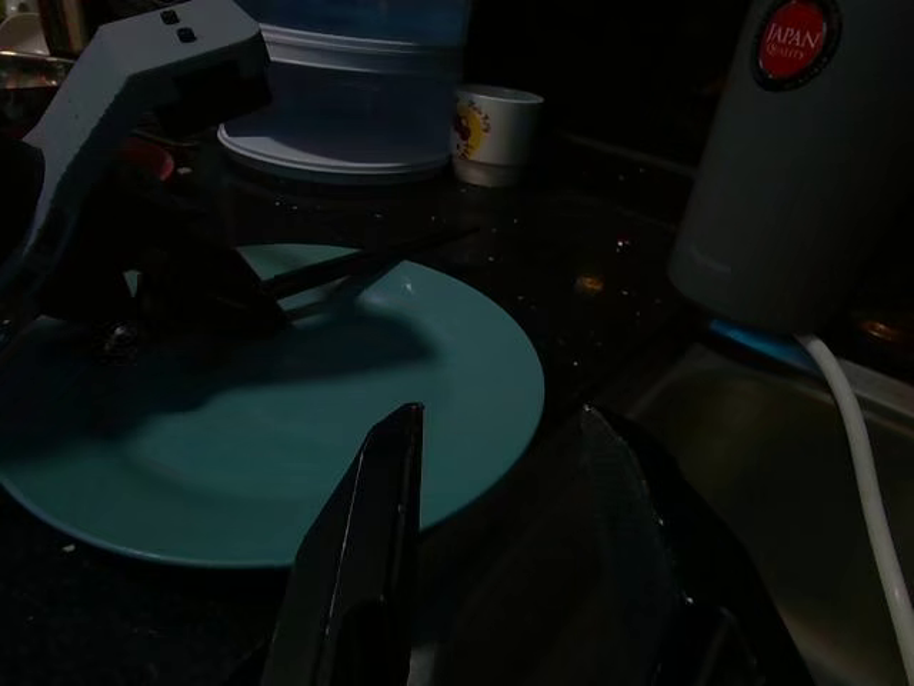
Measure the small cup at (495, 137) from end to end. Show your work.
Real span ≈ 7.4 cm
Endpoints: (452, 130), (530, 143)
Span in the image = √((530 − 452)² + (143 − 130)²) = 79 px
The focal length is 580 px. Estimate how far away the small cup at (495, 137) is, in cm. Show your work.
Depth = focal length × real span / span in the image = 580 × 7.4 / 79 = 54.3 cm
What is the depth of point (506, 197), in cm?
52.9
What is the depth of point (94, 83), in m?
0.187
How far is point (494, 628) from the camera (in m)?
0.217
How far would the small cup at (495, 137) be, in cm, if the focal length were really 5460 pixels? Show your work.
Depth = focal length × real span / span in the image = 5460 × 7.4 / 79 = 511.4 cm
